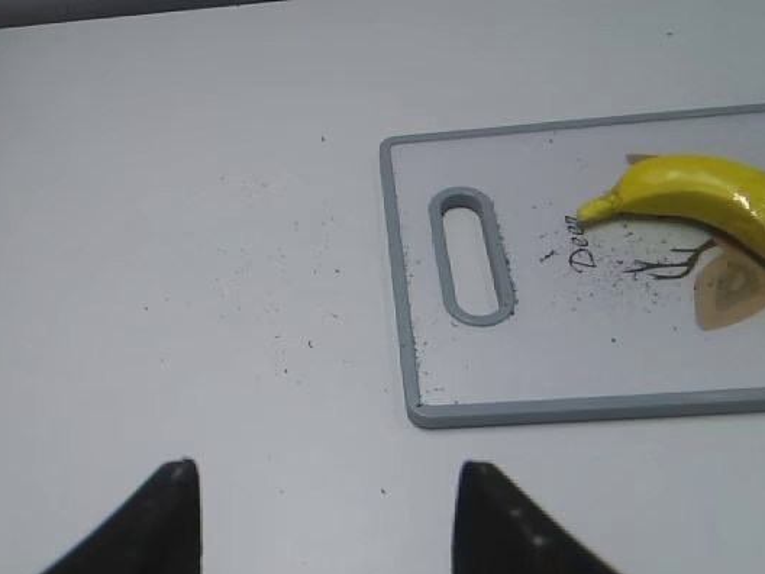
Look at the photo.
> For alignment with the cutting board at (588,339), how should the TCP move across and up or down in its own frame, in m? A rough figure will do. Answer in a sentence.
In the gripper frame, pointing the fingers straight at the cutting board at (588,339) calls for a shift of 0.14 m right and 0.07 m down.
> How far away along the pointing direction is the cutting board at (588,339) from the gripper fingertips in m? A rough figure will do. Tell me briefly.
Estimated 0.26 m.
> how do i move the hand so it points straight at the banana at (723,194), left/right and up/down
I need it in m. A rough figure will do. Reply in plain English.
0.22 m right and 0.00 m up in the gripper's own frame.
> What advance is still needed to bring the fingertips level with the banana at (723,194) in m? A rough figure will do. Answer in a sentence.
The banana at (723,194) is 0.30 m ahead.
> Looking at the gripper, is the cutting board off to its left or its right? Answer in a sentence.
That's right.
